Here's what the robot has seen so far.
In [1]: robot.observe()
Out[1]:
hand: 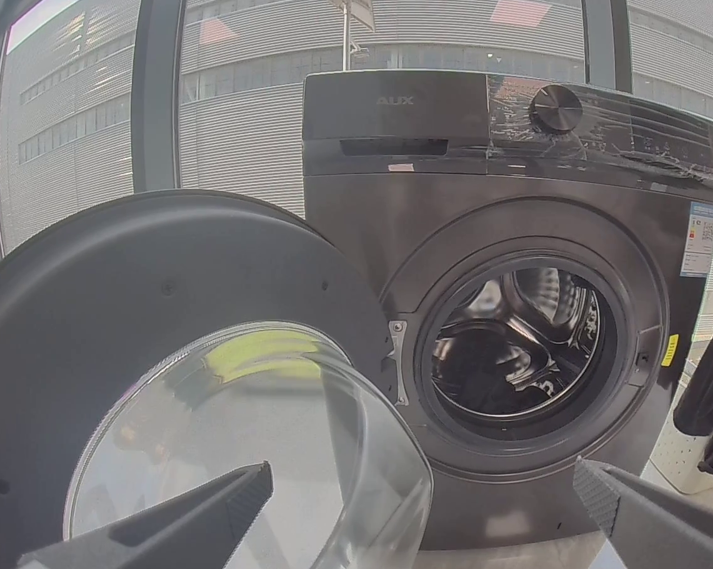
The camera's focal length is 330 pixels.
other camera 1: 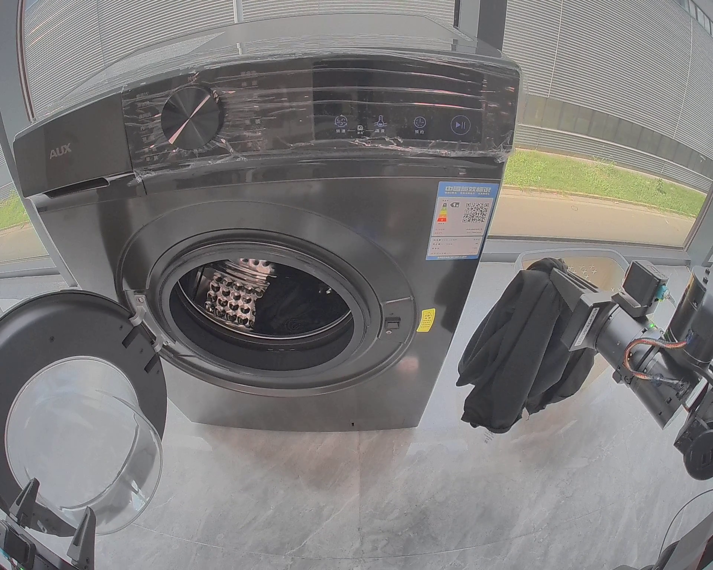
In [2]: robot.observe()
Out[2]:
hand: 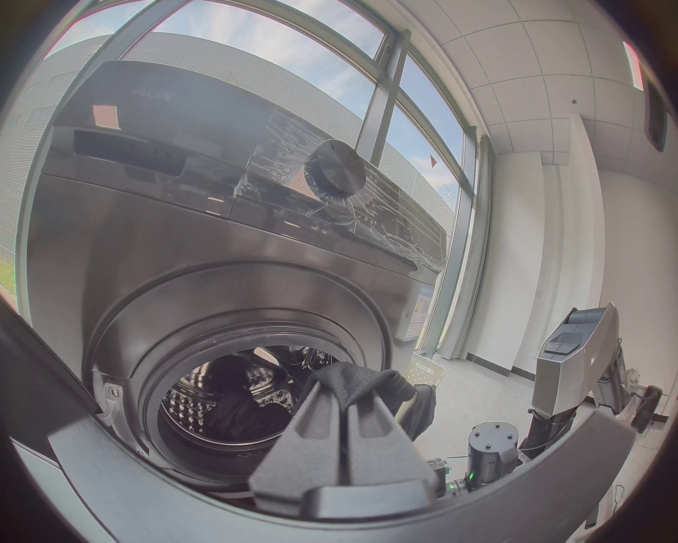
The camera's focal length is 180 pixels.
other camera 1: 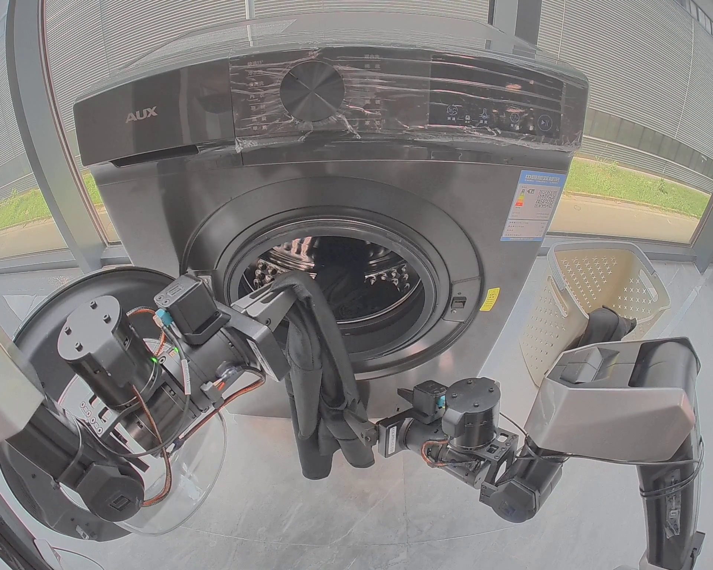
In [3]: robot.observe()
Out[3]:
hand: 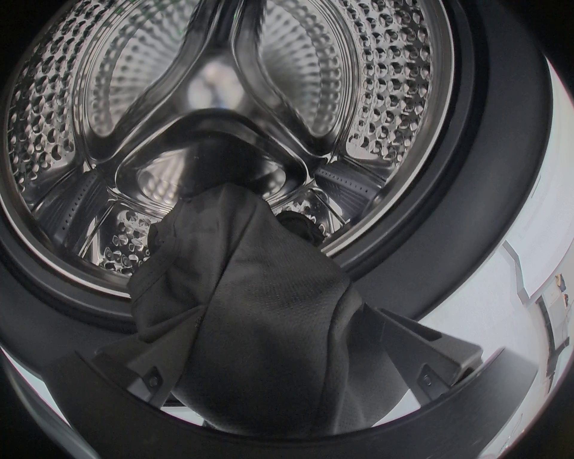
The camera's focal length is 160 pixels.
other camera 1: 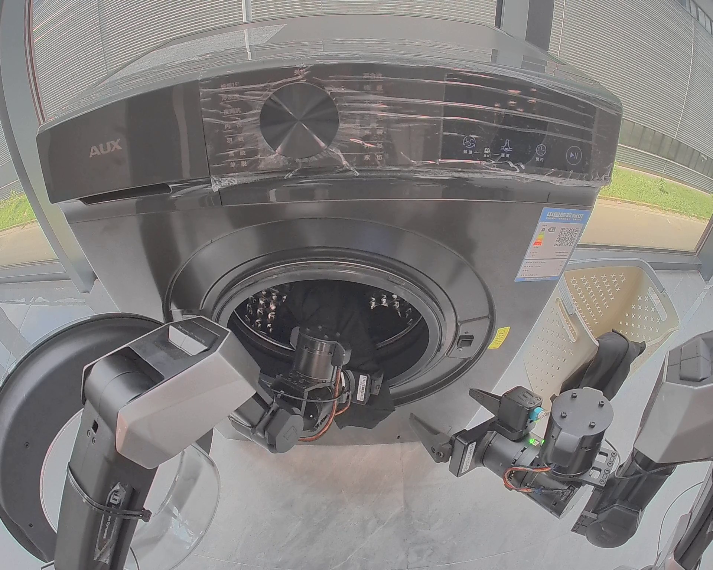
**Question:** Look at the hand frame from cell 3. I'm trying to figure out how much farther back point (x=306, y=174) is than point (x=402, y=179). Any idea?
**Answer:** 217 mm

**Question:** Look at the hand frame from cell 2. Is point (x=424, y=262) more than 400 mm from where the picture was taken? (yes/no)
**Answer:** no

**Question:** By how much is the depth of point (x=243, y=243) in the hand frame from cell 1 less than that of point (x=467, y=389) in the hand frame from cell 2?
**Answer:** 970 mm

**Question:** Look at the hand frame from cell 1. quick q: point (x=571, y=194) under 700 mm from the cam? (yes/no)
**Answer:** yes

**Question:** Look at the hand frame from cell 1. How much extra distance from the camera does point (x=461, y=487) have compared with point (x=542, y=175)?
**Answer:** 148 mm

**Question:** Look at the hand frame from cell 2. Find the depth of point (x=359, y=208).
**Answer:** 192 mm

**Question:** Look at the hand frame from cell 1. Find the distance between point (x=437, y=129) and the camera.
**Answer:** 326 mm

